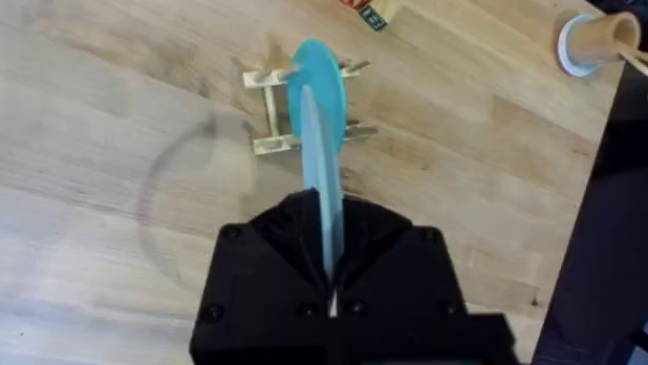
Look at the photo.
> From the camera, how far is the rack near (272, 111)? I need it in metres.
Maybe 0.397 metres.
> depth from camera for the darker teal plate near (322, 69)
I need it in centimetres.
The camera is 32.6 centimetres from the darker teal plate near (322, 69).
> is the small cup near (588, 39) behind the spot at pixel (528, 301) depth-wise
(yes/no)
No.
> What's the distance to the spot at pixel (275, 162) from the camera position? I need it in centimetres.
Close to 41.4 centimetres.
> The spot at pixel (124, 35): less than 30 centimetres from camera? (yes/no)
No.
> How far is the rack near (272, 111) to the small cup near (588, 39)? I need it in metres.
They're about 0.413 metres apart.
